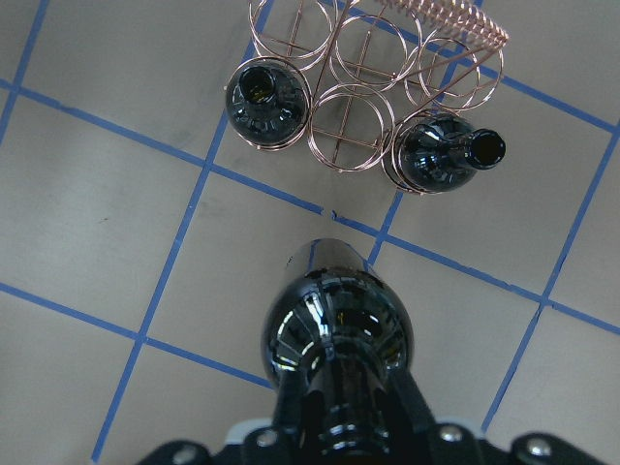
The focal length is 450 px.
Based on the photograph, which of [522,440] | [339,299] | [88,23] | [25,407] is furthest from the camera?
[25,407]

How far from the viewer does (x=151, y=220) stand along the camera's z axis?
0.566 metres

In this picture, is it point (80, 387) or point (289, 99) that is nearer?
point (289, 99)

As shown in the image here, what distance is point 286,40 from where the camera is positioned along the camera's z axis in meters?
0.546

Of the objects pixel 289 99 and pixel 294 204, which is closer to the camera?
pixel 289 99

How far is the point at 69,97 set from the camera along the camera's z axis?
21.36 inches

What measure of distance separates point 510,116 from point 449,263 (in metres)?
0.203

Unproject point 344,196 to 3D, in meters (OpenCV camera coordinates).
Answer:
(0.036, -0.043, 0.573)

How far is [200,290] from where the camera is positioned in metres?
0.580

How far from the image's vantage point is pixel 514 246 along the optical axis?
0.593 metres

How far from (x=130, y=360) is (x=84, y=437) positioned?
0.126 m

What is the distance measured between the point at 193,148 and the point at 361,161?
21.1cm

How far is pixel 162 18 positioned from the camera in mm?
536

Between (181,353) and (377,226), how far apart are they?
1.004 ft

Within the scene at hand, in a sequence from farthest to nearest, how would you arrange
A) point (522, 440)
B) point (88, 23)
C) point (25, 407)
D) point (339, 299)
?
1. point (25, 407)
2. point (88, 23)
3. point (339, 299)
4. point (522, 440)

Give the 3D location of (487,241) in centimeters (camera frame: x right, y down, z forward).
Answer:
(22.6, 1.6, 59.0)

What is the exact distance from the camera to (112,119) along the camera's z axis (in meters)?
0.548

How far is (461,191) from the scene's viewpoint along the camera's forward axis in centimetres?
58.0

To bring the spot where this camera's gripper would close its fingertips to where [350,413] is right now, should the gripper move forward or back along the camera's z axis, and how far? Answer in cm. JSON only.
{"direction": "back", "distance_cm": 3.8}

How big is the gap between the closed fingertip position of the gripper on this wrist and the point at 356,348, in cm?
1.8

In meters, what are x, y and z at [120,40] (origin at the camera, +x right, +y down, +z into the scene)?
(-0.235, -0.228, 0.537)

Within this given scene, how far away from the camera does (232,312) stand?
0.586 m

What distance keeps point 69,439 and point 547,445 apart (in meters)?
0.667

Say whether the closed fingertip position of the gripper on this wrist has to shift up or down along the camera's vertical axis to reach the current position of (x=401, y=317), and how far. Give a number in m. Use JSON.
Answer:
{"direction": "up", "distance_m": 0.022}

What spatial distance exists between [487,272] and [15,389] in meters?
0.642

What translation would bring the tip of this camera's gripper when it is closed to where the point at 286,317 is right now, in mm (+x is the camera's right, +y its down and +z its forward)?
(-24, -22, 34)

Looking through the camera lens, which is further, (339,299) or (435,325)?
(435,325)
